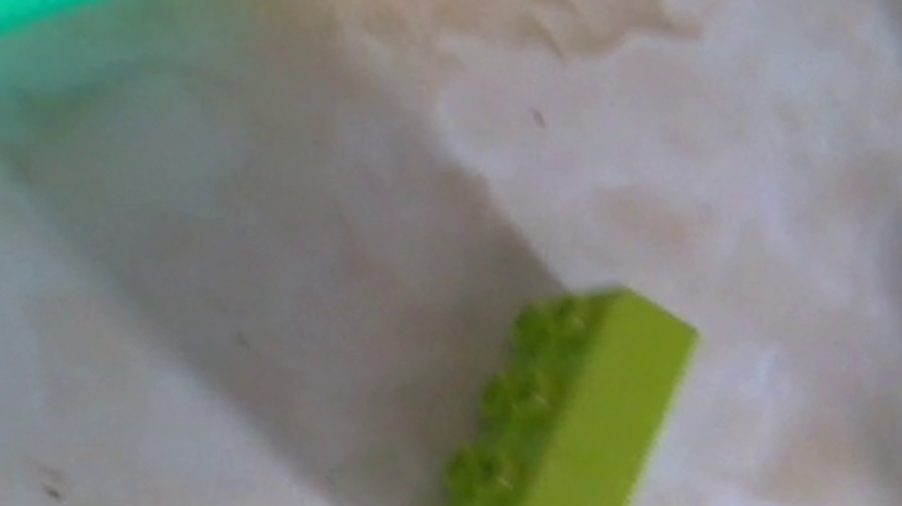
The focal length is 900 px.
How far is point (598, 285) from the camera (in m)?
0.193
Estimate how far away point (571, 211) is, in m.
0.193
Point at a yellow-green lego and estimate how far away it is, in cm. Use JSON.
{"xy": [541, 486], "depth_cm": 15.5}
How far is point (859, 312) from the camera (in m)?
0.210
